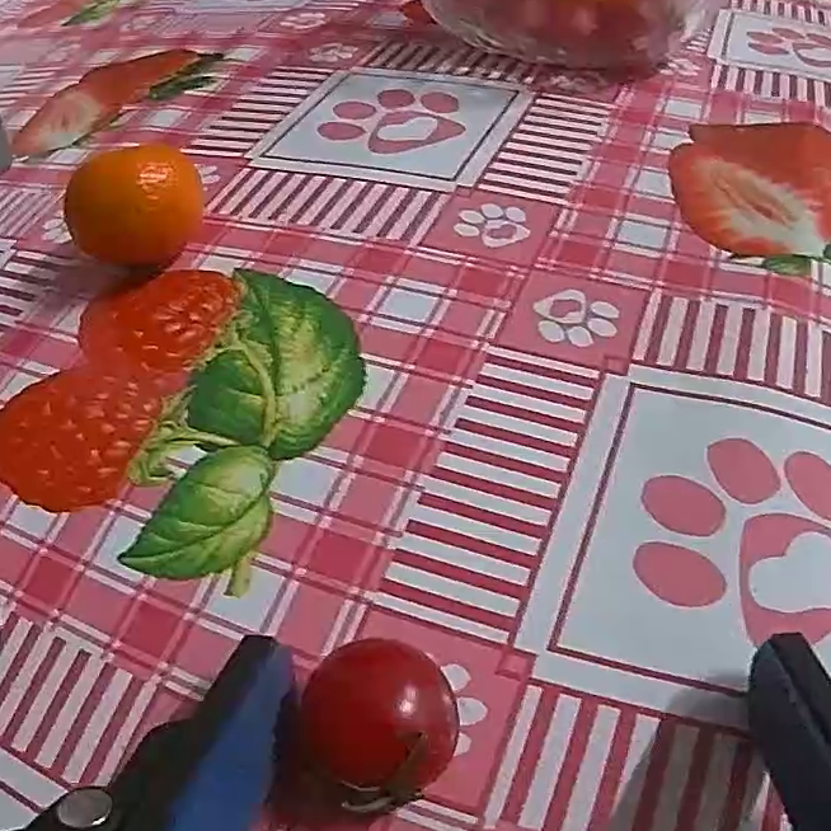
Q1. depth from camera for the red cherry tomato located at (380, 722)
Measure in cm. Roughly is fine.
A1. 10 cm.

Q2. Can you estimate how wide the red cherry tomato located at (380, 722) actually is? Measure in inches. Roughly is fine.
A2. 1 in.

